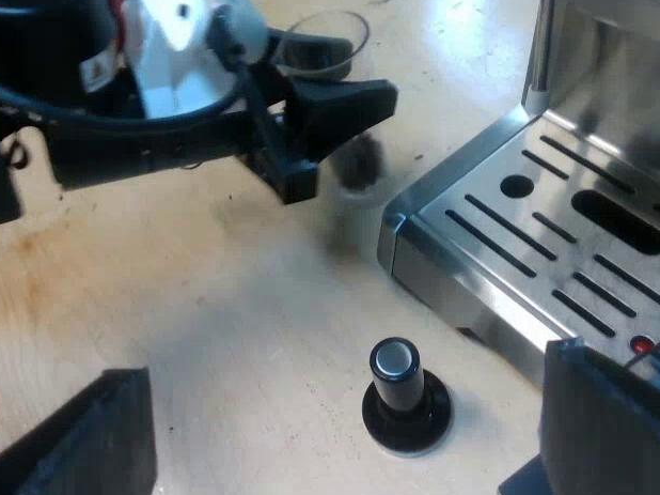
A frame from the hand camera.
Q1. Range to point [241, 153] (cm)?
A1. Maybe 36.0 centimeters.

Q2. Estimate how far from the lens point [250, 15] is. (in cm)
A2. Looks like 30.6 centimeters.

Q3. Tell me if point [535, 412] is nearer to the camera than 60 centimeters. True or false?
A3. True.

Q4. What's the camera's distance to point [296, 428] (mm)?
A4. Point [296, 428] sits about 382 millimeters away.

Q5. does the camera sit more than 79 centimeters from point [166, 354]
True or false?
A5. False.

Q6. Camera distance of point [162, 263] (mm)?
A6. That's 477 millimeters.

